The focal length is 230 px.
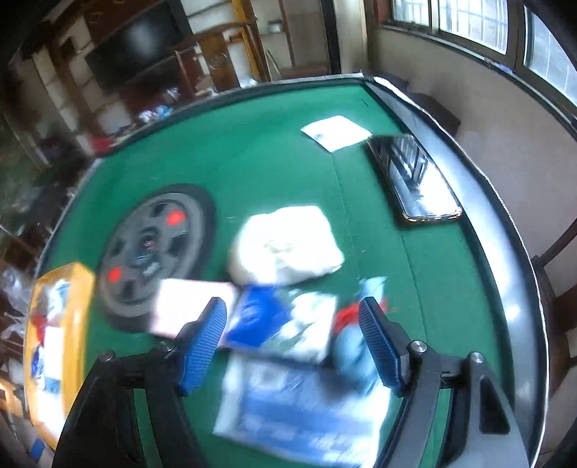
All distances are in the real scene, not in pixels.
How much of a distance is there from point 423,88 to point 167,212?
154.4 centimetres

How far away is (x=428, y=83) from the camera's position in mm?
948

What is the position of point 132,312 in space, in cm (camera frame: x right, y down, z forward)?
(-18.1, 8.9, 20.2)

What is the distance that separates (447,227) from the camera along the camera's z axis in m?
0.197

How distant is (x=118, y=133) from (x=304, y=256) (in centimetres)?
300.0

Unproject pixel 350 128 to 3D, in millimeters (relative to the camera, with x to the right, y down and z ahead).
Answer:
(97, -166, 318)

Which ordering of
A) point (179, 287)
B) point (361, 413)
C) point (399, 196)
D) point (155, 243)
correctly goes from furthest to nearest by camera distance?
point (155, 243), point (399, 196), point (179, 287), point (361, 413)

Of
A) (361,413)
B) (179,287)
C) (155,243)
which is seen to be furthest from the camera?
(155,243)

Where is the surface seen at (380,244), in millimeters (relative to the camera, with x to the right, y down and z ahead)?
(87, 10, 201)

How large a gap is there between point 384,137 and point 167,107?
2460mm

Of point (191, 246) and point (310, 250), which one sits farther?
point (191, 246)

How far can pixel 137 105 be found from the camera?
182.7cm

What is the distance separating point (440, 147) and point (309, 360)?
326mm

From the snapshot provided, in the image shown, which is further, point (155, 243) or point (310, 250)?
point (155, 243)

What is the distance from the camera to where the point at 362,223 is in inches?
8.59

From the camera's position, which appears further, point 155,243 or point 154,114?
point 154,114

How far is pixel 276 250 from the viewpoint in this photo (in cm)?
18.0

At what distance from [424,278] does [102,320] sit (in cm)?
37.2

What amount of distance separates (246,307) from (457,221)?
233 mm

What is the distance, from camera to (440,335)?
14.2cm

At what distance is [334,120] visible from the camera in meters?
0.338

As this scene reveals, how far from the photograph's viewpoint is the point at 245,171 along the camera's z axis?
298mm

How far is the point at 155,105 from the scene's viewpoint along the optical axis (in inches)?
74.40
